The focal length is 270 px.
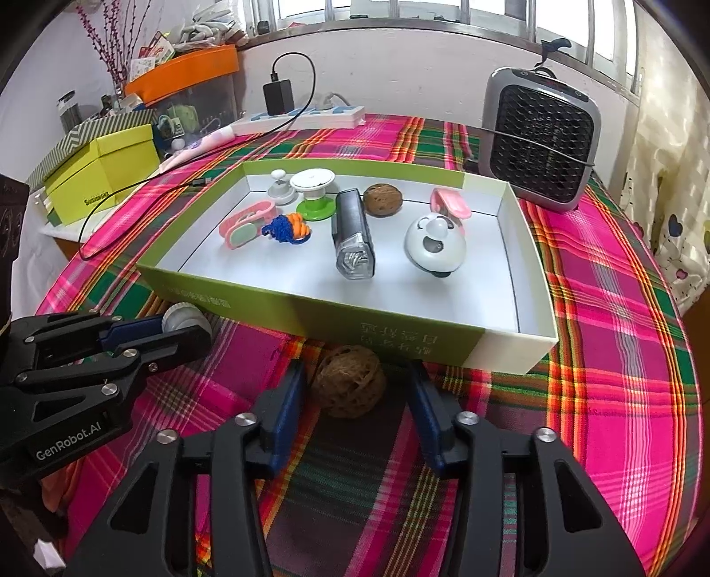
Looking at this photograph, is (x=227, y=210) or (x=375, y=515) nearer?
(x=375, y=515)

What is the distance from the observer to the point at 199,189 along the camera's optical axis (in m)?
0.276

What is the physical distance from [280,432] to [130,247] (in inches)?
10.94

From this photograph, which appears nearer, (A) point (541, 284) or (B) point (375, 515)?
(B) point (375, 515)

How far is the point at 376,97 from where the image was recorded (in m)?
0.461

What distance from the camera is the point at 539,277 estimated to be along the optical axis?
118mm

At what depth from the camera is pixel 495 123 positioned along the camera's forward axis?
0.599ft

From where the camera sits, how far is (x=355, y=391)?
0.101 metres

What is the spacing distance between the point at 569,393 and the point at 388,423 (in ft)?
0.336

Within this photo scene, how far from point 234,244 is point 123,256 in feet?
0.516

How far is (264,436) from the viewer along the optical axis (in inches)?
2.76

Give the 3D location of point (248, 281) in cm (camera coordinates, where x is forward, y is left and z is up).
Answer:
(16.8, 6.8, 1.1)

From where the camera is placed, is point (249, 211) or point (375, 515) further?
point (249, 211)

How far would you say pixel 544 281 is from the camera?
0.368ft

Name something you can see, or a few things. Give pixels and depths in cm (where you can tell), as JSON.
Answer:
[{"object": "brown woven rattan ball", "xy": [348, 381], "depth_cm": 10.1}, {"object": "white round panda-faced toy", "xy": [435, 243], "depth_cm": 15.6}, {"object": "green-footed white stand", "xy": [313, 191], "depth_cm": 18.8}, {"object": "counter", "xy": [621, 337]}, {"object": "brown walnut-like ball", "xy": [383, 199], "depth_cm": 18.5}, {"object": "grey mesh-fronted fan heater", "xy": [543, 146]}]

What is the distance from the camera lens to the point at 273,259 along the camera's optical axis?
7.07 inches

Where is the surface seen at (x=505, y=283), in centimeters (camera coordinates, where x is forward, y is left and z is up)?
(15.6, -9.8, 0.9)

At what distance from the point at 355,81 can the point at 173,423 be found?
63.0cm
